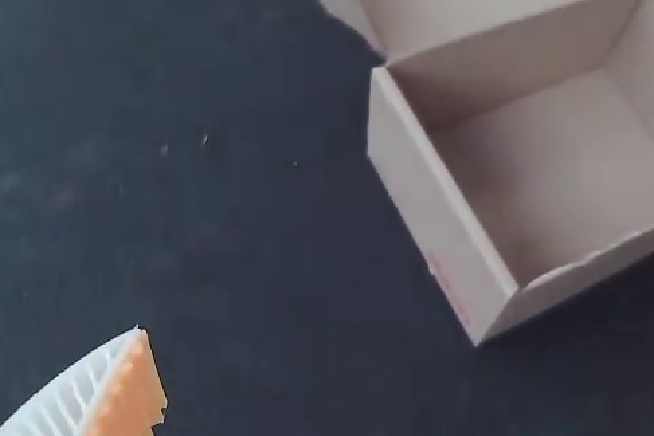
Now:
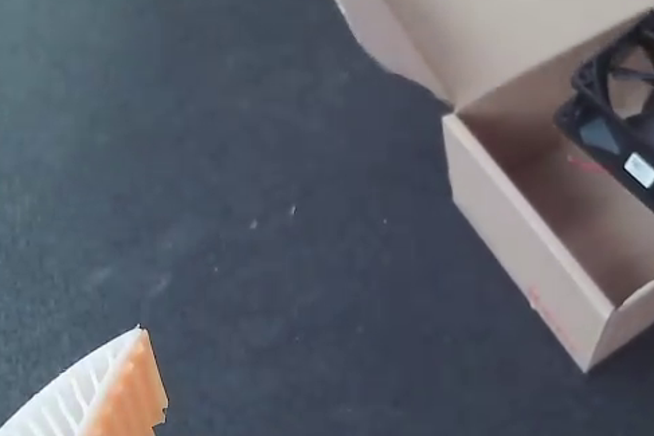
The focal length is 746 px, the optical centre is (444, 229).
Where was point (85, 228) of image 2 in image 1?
[0, 134]
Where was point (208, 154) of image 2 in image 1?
[131, 74]
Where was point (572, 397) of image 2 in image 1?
[462, 372]
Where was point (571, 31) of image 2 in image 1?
[517, 3]
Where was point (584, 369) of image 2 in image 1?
[476, 343]
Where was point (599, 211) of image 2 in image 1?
[513, 187]
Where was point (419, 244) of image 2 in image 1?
[327, 194]
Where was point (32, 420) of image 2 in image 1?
on the gripper
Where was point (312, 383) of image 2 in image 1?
[201, 321]
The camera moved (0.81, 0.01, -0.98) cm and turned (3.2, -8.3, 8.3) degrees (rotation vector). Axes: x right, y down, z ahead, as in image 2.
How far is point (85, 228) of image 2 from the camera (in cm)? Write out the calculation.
Match in image 1: (0, 134)
Lens distortion: too large to triangulate
Depth ≈ 44.8 cm
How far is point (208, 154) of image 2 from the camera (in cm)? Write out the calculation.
Match in image 1: (131, 74)
Lens distortion: too large to triangulate
Depth ≈ 46.7 cm
